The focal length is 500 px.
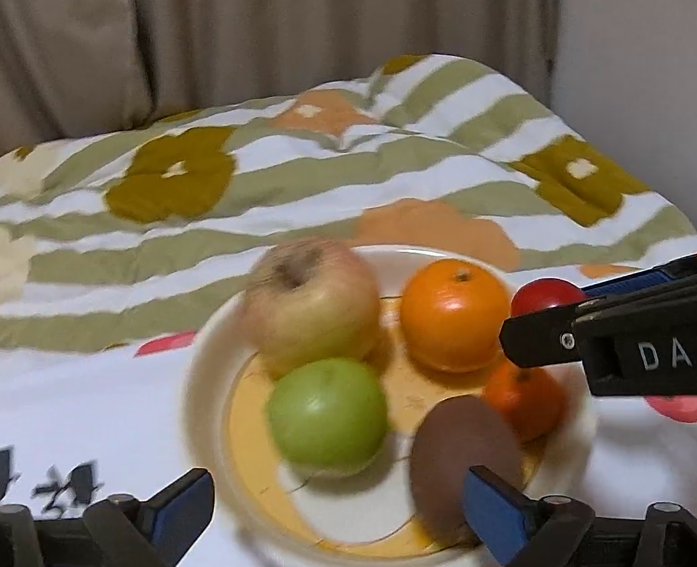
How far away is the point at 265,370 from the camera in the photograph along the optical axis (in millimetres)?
269

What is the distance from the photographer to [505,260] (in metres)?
0.612

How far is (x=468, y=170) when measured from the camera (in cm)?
73.5

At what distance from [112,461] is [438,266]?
201mm

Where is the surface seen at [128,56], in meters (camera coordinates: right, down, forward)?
(-0.464, -0.508, 0.934)

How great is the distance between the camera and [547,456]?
8.09 inches

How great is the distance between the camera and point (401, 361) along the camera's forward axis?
26.7 cm

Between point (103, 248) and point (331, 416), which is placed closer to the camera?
point (331, 416)

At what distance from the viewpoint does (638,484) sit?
0.203 meters

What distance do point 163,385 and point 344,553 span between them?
5.89 inches

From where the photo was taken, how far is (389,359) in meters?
0.269

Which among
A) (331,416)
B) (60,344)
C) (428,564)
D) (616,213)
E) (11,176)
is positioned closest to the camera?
(428,564)

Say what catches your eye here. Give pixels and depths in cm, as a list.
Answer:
- brown kiwi (456, 443): 17.2 cm
- smaller orange (526, 401): 21.1 cm
- yellowish apple (308, 303): 22.6 cm
- plate (210, 367): 25.0 cm
- green apple (328, 417): 19.4 cm

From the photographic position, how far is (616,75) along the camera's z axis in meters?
0.976

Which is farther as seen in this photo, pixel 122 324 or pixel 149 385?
pixel 122 324

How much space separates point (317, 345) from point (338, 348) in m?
0.010

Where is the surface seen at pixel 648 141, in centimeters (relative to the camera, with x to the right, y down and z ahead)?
(65.5, -33.8, 93.4)

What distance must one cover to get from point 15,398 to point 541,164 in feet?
2.717
